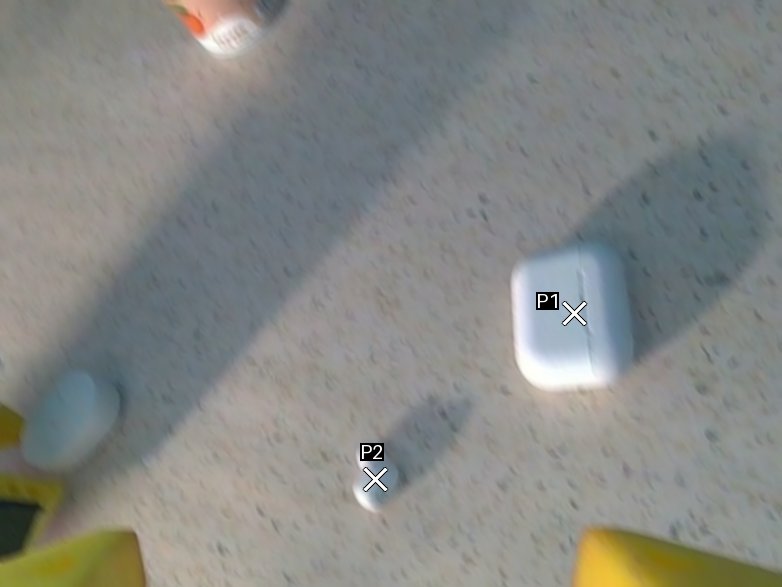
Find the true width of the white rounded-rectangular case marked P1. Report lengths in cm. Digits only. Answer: 4.4
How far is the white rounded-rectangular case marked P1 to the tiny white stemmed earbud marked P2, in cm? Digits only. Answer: 10.4
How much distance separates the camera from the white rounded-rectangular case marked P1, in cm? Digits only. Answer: 25.6
